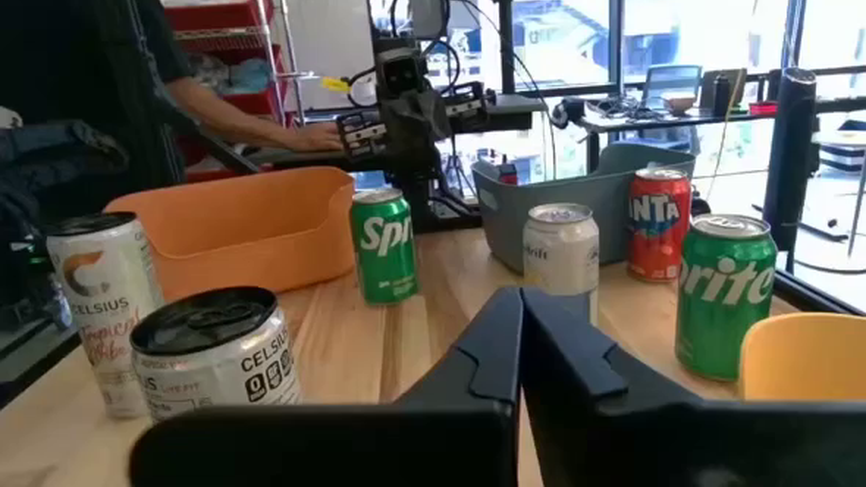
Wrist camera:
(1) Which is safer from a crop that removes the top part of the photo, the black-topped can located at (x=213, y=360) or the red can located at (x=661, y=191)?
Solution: the black-topped can
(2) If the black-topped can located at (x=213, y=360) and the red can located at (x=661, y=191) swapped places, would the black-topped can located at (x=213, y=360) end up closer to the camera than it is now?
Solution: no
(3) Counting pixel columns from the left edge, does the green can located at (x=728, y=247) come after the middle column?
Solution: yes
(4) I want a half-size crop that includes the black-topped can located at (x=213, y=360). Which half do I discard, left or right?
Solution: right
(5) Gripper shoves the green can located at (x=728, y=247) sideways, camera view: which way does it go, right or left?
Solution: right
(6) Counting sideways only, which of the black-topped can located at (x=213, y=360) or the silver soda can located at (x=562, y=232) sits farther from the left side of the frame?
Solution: the silver soda can
